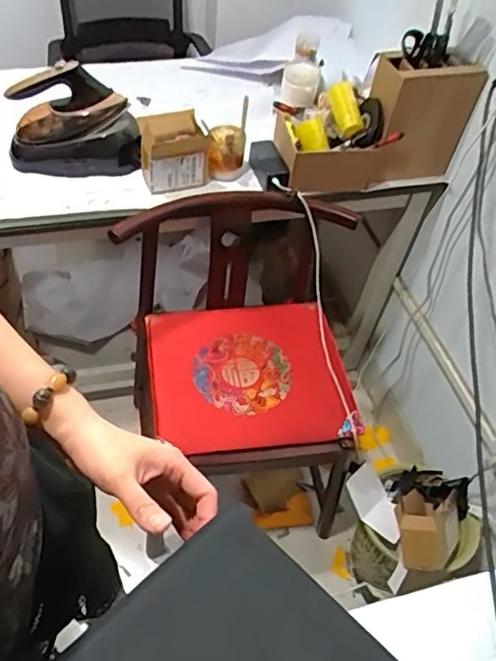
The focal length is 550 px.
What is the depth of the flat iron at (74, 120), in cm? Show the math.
Edges: (10, 143), (140, 143)
True size parallel to the image plane ~ 28.8 cm
Apparent size = 140 - 10 = 130 px
Depth = focal length * true size / apparent size = 550 * 28.8 / 130 = 121.8 cm
